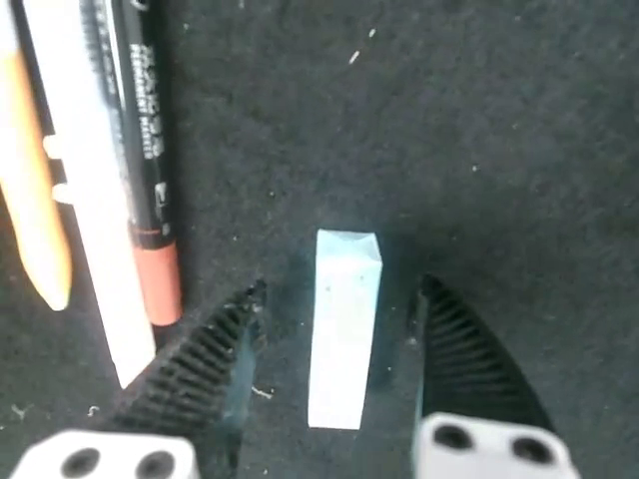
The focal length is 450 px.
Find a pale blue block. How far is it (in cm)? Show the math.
Location: (344, 329)
Endpoints: (312, 328), (373, 331)
Span in pixels = √((373 − 312)² + (331 − 328)²) = 61 px
True span ≈ 1.6 cm
Distance from the camera = focal length × true span ÷ span in pixels = 450 × 1.6 ÷ 61 = 11.8 cm
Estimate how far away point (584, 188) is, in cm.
11.7
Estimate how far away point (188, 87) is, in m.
0.11
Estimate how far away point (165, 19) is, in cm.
10.2
